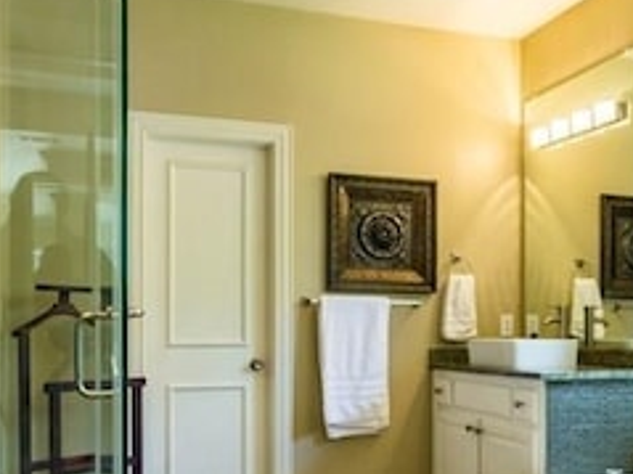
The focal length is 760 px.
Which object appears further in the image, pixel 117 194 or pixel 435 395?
pixel 435 395

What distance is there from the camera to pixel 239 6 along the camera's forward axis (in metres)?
3.68

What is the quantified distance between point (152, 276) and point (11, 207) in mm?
895

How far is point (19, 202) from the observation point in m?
2.70

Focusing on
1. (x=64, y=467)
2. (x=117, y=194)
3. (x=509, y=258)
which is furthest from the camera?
(x=509, y=258)

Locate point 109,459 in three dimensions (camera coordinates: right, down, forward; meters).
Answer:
(-0.45, 0.50, 1.68)

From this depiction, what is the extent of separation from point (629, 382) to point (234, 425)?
1769 mm

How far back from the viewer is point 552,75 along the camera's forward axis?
376 cm

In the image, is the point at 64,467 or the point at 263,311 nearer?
the point at 64,467

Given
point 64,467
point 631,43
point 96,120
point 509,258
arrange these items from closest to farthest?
point 96,120, point 64,467, point 631,43, point 509,258

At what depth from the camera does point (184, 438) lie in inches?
136

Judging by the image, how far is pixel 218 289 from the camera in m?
3.57

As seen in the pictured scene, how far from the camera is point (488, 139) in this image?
3.96 meters

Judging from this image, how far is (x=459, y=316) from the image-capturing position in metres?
3.73

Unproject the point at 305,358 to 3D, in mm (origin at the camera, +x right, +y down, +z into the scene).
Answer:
(-40, 593, 3607)

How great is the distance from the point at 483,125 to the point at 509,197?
398 millimetres

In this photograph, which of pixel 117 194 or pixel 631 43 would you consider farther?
pixel 631 43

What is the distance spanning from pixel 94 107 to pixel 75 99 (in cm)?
38

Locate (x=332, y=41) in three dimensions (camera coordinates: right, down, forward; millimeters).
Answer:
(92, -943, 3787)

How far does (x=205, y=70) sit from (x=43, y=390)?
1.65 meters

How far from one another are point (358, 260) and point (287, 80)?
925 mm

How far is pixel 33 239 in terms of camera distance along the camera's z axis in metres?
2.69

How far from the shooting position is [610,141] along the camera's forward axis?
331cm
